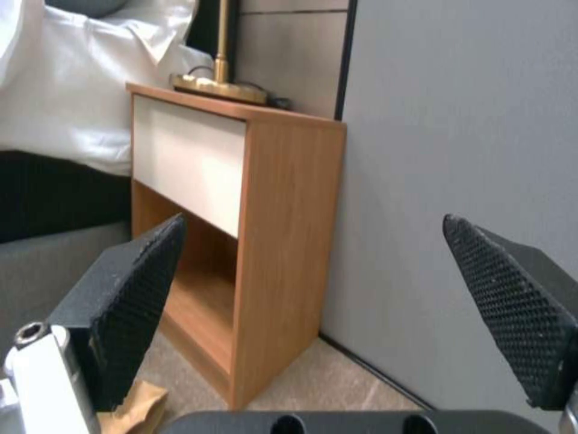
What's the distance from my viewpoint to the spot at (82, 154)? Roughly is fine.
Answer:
About 63cm.
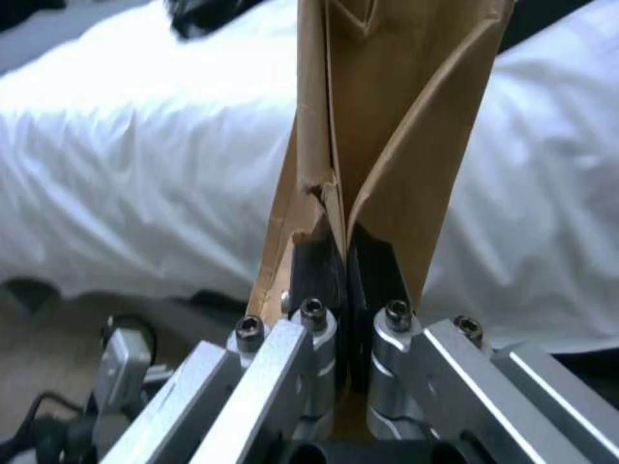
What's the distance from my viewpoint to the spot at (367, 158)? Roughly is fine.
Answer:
About 14cm.
